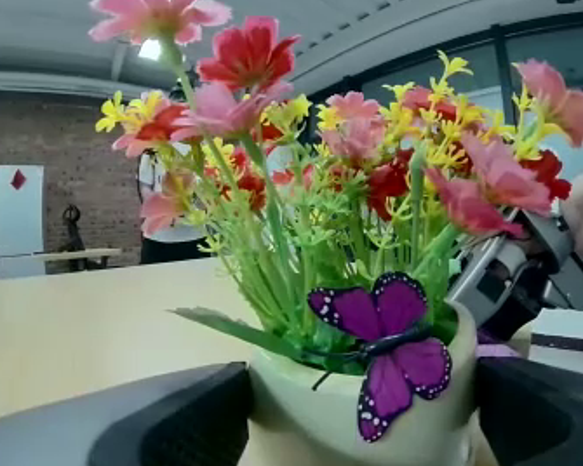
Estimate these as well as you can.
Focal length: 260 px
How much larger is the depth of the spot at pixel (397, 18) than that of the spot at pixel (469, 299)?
178.0 centimetres
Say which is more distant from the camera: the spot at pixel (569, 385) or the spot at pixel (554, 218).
the spot at pixel (554, 218)
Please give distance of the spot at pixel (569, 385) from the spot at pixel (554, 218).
14.7 centimetres
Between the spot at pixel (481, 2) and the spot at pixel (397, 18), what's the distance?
78.3 centimetres
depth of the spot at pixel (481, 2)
134.6 centimetres
